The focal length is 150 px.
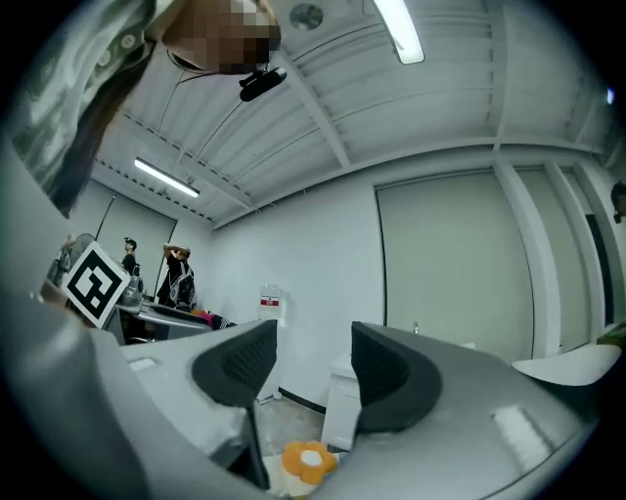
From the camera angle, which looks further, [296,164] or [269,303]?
[296,164]

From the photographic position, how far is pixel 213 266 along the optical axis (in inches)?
115.90

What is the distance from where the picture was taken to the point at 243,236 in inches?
103.54

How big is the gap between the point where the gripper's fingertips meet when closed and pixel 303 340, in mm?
1538

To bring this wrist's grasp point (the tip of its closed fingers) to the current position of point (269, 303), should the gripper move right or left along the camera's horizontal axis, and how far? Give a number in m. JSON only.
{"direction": "left", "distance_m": 0.452}

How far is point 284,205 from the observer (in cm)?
228.1

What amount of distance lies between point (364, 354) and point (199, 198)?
3629 mm

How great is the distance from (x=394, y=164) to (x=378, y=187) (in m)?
0.357

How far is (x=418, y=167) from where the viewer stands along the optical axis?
1.325 meters

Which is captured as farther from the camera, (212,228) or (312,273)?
(212,228)

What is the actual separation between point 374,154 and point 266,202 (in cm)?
177.8

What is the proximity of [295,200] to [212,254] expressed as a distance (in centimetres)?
251.8

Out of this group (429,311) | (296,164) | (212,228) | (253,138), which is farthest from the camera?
(212,228)

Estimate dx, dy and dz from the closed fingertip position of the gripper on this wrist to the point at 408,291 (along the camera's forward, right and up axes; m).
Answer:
(1.084, 0.874, -0.314)

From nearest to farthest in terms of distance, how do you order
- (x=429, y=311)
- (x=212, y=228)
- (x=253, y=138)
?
(x=429, y=311) → (x=253, y=138) → (x=212, y=228)

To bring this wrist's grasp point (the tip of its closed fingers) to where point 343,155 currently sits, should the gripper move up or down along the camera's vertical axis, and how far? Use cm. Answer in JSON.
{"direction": "up", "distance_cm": 113.2}

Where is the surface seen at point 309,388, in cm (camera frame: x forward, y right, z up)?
(115.0, -3.6, -135.3)

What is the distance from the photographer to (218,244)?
3.136 meters

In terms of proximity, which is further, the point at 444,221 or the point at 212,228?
the point at 212,228

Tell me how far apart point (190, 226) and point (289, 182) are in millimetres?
2818

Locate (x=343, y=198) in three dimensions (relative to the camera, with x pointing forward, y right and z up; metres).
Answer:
(1.741, 0.376, 0.648)

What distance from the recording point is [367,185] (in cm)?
163.2

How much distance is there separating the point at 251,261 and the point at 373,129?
2393 mm

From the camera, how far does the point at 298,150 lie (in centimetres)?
163.4

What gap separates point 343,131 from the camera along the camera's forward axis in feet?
4.448

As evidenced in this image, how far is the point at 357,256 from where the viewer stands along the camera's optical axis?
142.9 cm

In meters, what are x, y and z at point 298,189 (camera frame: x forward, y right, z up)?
(2.076, -0.211, 0.905)
